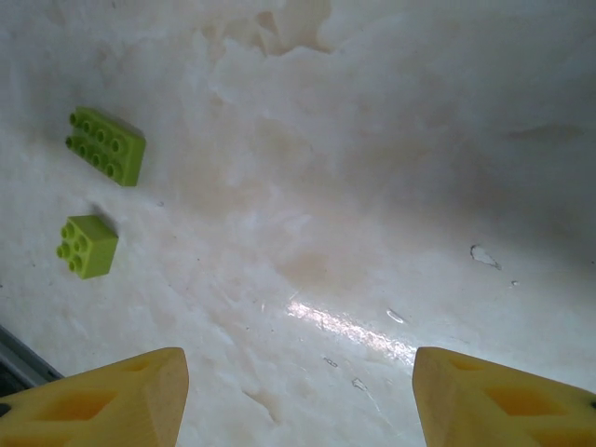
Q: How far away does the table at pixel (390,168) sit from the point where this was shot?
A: 15.1 cm
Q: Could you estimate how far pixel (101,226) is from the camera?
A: 25.3 cm
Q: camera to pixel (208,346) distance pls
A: 21.7 cm
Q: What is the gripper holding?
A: Nothing
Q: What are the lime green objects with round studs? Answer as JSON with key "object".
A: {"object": "toy building bricks"}
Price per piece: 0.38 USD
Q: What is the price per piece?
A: 0.38 USD
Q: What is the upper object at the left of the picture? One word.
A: Brick
